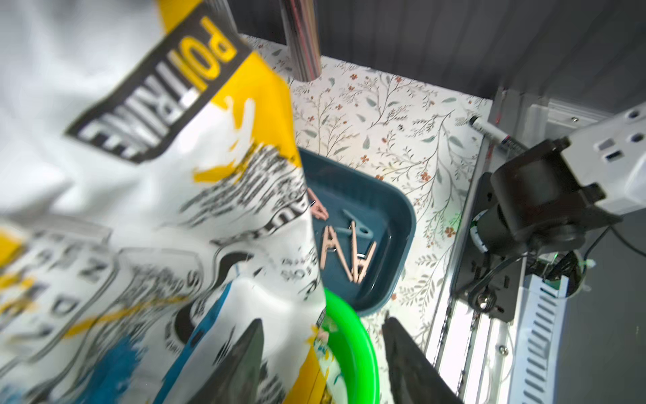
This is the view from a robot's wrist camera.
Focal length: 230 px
Find any print fabric. Give the pixel, then the depth in inches. It may not be in the frame, in which case answer "not visible".

(175, 210), 3.5 inches

